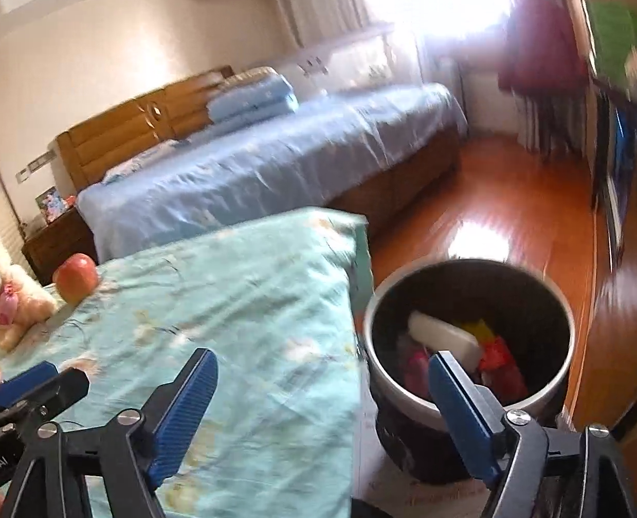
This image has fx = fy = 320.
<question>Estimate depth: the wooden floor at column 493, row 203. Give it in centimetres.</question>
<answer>Roughly 132.4 centimetres.</answer>
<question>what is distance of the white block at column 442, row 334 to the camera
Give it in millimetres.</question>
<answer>Looks like 287 millimetres.</answer>
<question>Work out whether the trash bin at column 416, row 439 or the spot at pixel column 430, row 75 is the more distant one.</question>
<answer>My answer is the spot at pixel column 430, row 75.</answer>
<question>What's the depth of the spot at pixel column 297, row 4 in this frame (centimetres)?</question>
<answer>Maybe 245.7 centimetres.</answer>
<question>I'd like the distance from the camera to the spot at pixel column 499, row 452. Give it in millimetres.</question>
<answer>I'd say 59 millimetres.</answer>
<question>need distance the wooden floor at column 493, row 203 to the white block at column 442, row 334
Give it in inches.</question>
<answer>Just about 51.2 inches.</answer>
